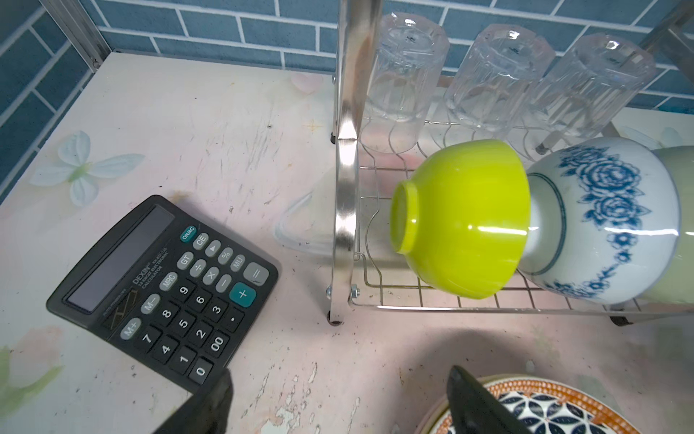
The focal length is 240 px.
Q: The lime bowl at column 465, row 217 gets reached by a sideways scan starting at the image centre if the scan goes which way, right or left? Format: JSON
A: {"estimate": "right"}
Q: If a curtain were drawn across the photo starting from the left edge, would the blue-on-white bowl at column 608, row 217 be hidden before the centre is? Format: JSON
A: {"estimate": "no"}
